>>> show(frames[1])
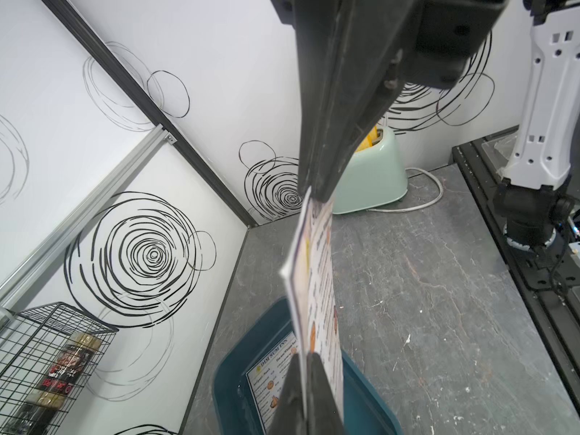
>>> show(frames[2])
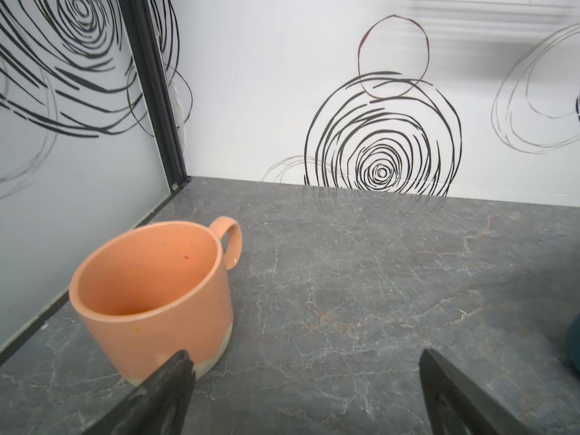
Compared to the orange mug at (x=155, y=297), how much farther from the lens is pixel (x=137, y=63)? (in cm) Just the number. 20.5
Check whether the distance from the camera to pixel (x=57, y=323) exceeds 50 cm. no
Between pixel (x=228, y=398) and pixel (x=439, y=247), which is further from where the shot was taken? pixel (x=439, y=247)
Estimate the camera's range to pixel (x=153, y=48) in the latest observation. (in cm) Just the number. 42.5
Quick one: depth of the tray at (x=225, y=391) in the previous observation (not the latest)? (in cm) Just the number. 51.0
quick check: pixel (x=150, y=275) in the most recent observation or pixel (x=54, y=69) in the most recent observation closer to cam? pixel (x=150, y=275) in the most recent observation
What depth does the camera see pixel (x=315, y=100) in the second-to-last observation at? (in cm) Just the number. 9.9
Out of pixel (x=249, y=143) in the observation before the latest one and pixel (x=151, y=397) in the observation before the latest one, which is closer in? pixel (x=151, y=397) in the observation before the latest one
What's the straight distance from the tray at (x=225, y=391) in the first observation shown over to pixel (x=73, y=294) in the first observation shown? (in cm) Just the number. 35.4
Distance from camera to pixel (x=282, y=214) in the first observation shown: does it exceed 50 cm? yes
